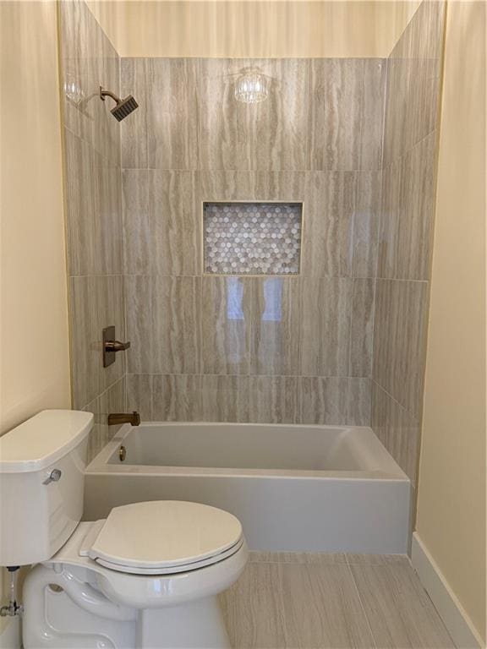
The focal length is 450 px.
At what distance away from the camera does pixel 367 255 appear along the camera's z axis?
2.57 metres

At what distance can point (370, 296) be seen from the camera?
2.60 m

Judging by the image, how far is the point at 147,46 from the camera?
2510 millimetres

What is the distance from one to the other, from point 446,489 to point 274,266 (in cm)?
147

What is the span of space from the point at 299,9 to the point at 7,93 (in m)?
1.79

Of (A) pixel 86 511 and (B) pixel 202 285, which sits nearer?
(A) pixel 86 511

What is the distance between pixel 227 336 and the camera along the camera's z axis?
264 centimetres

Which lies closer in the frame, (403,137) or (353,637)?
(353,637)

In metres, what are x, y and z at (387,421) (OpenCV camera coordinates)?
(0.75, 0.50, 2.35)

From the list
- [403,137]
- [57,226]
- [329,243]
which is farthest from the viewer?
[329,243]

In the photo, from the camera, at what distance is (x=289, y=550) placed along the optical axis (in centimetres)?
206

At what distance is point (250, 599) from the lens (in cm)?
178

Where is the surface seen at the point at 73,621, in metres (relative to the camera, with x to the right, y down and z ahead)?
(-0.55, 0.96, 1.47)

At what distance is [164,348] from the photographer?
2664mm

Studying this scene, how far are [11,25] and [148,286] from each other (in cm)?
140

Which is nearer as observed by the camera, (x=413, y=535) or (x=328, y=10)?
(x=413, y=535)

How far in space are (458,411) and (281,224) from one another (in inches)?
57.8

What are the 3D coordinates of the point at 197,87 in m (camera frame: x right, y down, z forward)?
(-0.25, -1.29, 2.47)

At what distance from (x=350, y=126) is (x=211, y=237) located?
38.5 inches

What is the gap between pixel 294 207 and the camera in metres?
2.60

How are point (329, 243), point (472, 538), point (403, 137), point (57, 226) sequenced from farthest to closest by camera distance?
1. point (329, 243)
2. point (403, 137)
3. point (57, 226)
4. point (472, 538)

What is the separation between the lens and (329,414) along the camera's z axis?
269 cm

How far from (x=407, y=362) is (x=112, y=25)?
7.79ft
